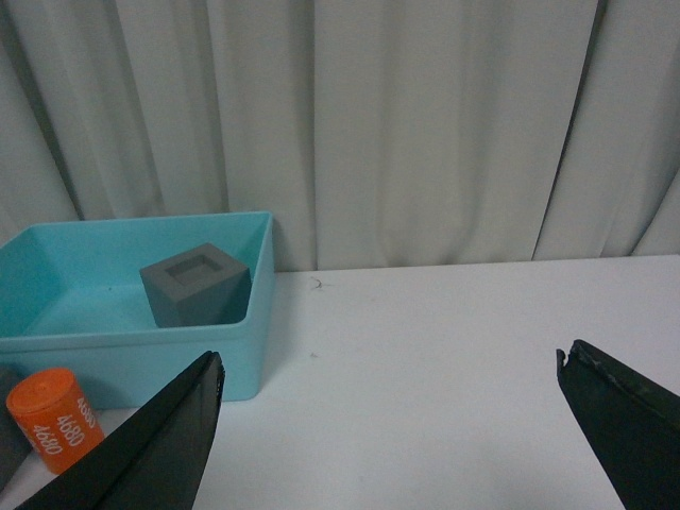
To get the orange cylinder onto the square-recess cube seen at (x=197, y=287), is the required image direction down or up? Up.
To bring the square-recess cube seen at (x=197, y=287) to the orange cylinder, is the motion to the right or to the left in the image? Left.
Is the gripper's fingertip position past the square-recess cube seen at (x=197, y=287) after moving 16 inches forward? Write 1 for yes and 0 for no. 1
